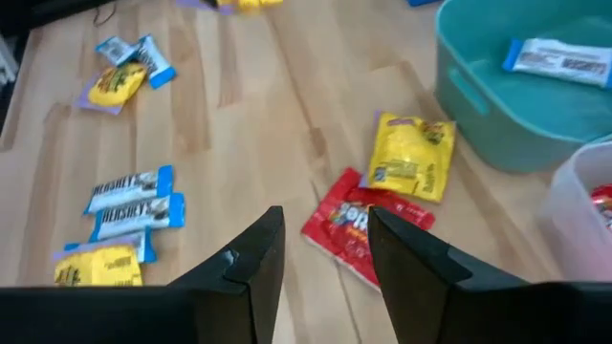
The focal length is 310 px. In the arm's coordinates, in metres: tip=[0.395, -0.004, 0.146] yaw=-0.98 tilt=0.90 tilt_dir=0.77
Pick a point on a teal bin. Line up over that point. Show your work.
Teal bin: at (521, 122)
Where the gripper would land: (361, 290)
Error right in the image ≈ 0.108 m
Error up in the image ≈ 0.078 m
Image right, in the arm's axes = (cos(yaw), sin(yaw)) = (cos(-0.98), sin(-0.98)) = (0.557, -0.830)
Image up, in the arm's axes = (-sin(yaw), cos(yaw)) = (0.830, 0.557)
Move = error right · image right + error up · image up = 0.108 · (0.557, -0.830) + 0.078 · (0.830, 0.557) = (0.125, -0.046) m
Goal = tip + move = (0.395, -0.004) + (0.125, -0.046) = (0.520, -0.050) m
Length of the move = √(0.125² + (-0.046)²) = 0.133 m
Lined up to begin with (within 0.02 m)? 0.133 ≥ 0.02, so no
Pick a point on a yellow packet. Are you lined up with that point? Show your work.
Yellow packet: at (415, 141)
Where the gripper would land: (361, 290)
Error right in the image ≈ 0.057 m
Error up in the image ≈ 0.111 m
Image right, in the arm's axes = (cos(yaw), sin(yaw)) = (cos(-0.98), sin(-0.98)) = (0.557, -0.830)
Image up, in the arm's axes = (-sin(yaw), cos(yaw)) = (0.830, 0.557)
Move = error right · image right + error up · image up = 0.057 · (0.557, -0.830) + 0.111 · (0.830, 0.557) = (0.124, 0.015) m
Goal = tip + move = (0.395, -0.004) + (0.124, 0.015) = (0.519, 0.011) m
Length of the move = √(0.124² + 0.015²) = 0.125 m
Lined up (within 0.02 m)? 0.125 ≥ 0.02, so no
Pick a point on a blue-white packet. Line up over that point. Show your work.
Blue-white packet: at (547, 57)
Where the gripper would land: (361, 290)
Error right in the image ≈ 0.180 m
Error up in the image ≈ 0.182 m
Image right, in the arm's axes = (cos(yaw), sin(yaw)) = (cos(-0.98), sin(-0.98)) = (0.557, -0.830)
Image up, in the arm's axes = (-sin(yaw), cos(yaw)) = (0.830, 0.557)
Move = error right · image right + error up · image up = 0.180 · (0.557, -0.830) + 0.182 · (0.830, 0.557) = (0.251, -0.048) m
Goal = tip + move = (0.395, -0.004) + (0.251, -0.048) = (0.646, -0.052) m
Length of the move = √(0.251² + (-0.048)²) = 0.256 m
Lined up to begin with (within 0.02 m)? 0.256 ≥ 0.02, so no
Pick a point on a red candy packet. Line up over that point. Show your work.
Red candy packet: at (335, 229)
Where the gripper would land: (361, 290)
Error right in the image ≈ -0.017 m
Error up in the image ≈ 0.046 m
Image right, in the arm's axes = (cos(yaw), sin(yaw)) = (cos(-0.98), sin(-0.98)) = (0.557, -0.830)
Image up, in the arm's axes = (-sin(yaw), cos(yaw)) = (0.830, 0.557)
Move = error right · image right + error up · image up = -0.017 · (0.557, -0.830) + 0.046 · (0.830, 0.557) = (0.029, 0.040) m
Goal = tip + move = (0.395, -0.004) + (0.029, 0.040) = (0.424, 0.036) m
Length of the move = √(0.029² + 0.040²) = 0.049 m
Lined up to begin with (within 0.02 m)? 0.049 ≥ 0.02, so no
